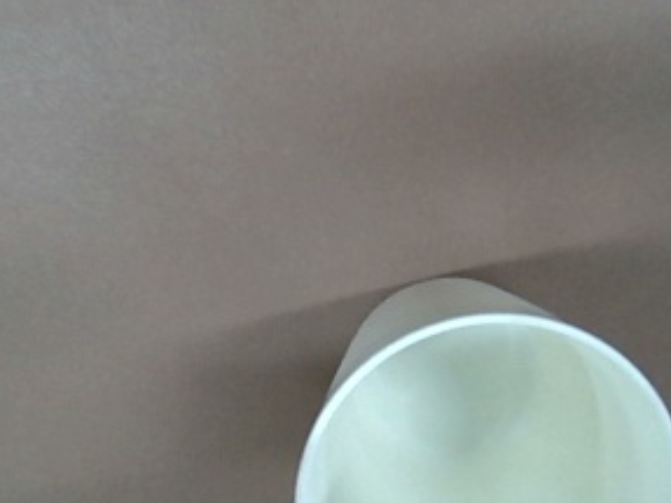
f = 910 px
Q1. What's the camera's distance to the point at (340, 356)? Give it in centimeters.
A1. 25.8 centimetres.

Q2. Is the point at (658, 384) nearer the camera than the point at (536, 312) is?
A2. No.

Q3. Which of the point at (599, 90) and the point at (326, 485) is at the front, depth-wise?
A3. The point at (326, 485).

